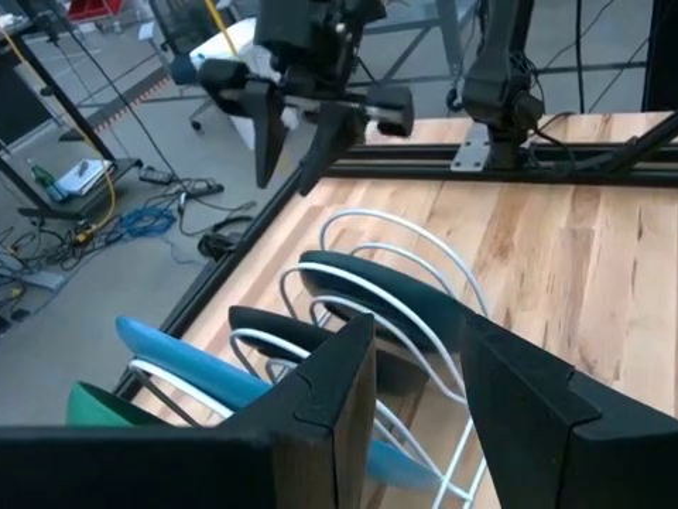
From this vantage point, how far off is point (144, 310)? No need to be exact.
around 220 cm
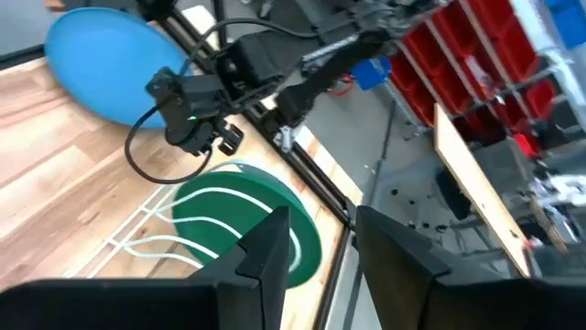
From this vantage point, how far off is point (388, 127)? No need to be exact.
around 365 cm
